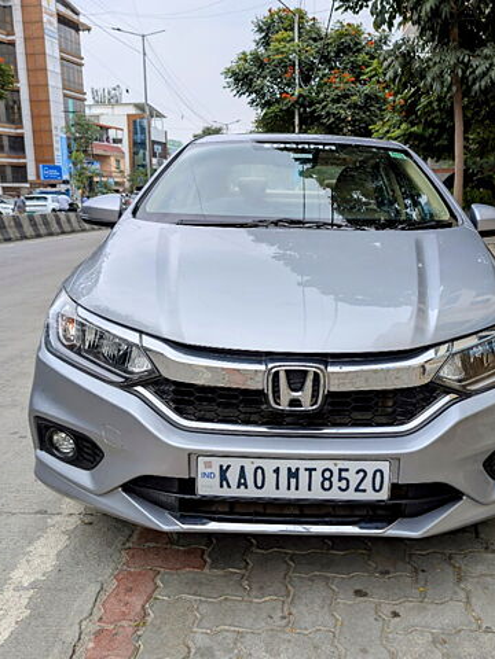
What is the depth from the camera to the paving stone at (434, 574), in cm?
216.6
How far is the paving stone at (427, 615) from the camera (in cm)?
196.3
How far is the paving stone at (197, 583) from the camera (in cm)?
210.4
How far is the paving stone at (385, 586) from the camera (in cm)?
210.2
